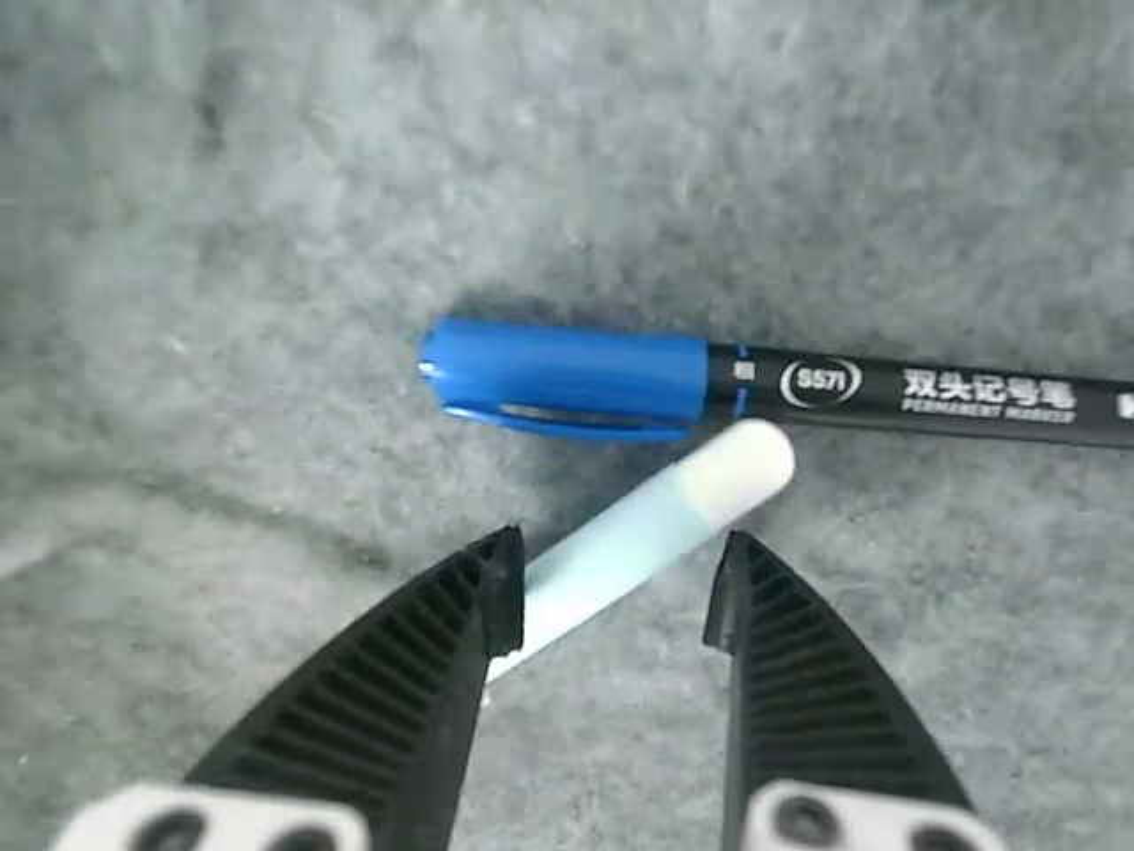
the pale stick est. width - 13 millimeters.
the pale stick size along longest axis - 51 millimeters.
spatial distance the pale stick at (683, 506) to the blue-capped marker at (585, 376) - 25 millimeters.
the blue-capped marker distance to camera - 119 millimeters.
